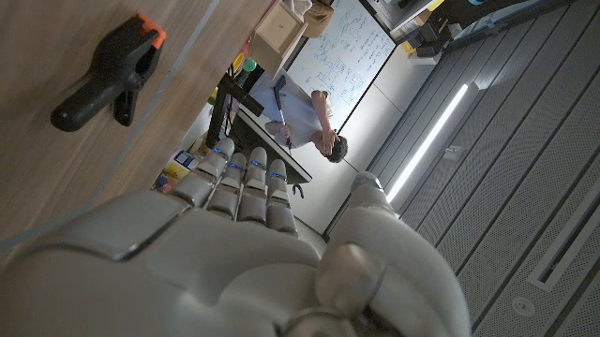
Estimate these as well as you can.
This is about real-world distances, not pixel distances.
Measure the point at <93, 134> to the point at <104, 67>, straight line.

9.3cm.

Estimate the distance between the camera and the point at <332, 86>.

210.7cm.

Can you tell me which is farther away, the point at <93, 134> or the point at <428, 124>?

The point at <428, 124>.

